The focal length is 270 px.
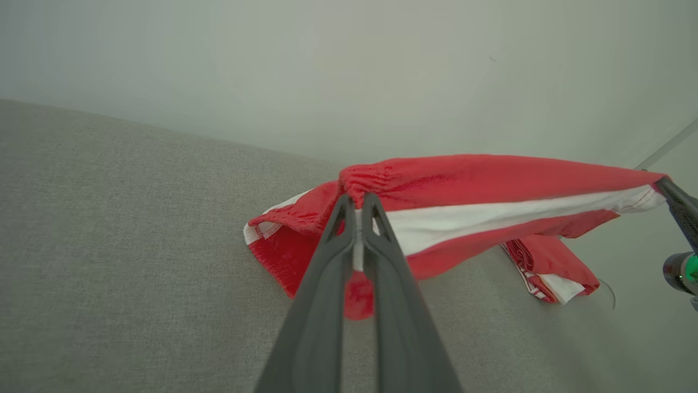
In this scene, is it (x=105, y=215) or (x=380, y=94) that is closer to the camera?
(x=105, y=215)

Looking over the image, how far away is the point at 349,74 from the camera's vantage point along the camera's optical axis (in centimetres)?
42.9

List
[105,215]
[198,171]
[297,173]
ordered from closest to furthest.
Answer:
1. [105,215]
2. [198,171]
3. [297,173]

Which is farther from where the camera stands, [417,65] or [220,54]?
[417,65]

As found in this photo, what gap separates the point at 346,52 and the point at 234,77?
0.17 meters

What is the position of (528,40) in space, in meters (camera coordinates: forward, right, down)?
(0.463, 0.318, -0.260)

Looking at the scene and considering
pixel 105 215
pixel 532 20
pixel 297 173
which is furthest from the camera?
pixel 532 20

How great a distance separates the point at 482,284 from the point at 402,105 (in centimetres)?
32.9

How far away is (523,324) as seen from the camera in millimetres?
299

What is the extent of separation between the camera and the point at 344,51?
0.40 metres

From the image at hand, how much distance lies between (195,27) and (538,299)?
1.857ft

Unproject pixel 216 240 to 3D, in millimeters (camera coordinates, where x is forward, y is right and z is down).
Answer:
(212, -107, 44)

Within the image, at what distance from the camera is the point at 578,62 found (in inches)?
20.38

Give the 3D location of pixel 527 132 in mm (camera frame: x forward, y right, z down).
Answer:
(628, 424, -128)

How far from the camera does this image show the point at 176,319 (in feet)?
0.54

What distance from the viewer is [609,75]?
556 mm

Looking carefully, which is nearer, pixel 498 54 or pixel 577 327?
pixel 577 327

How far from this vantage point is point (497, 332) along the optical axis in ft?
0.90

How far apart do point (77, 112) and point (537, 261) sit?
1.844ft

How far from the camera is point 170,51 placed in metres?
0.34

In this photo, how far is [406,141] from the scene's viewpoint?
560 mm

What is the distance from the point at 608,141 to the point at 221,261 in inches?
39.63

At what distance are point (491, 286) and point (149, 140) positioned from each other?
16.27 inches
